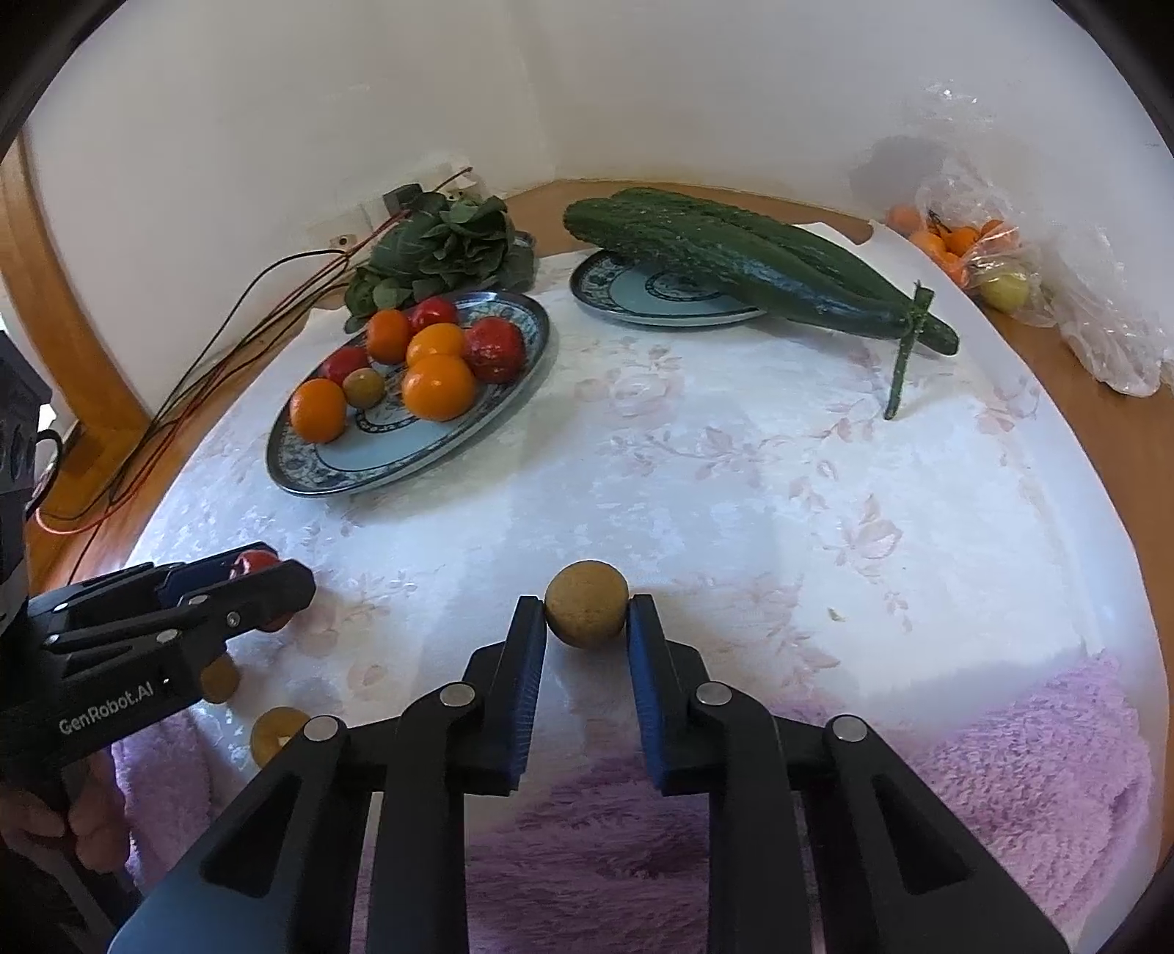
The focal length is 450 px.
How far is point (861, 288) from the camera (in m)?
0.161
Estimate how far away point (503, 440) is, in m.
0.196
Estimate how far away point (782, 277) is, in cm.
17.0
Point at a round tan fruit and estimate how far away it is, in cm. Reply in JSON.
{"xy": [586, 603], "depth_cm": 11.3}
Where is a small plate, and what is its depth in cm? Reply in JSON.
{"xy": [660, 293], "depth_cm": 25.4}
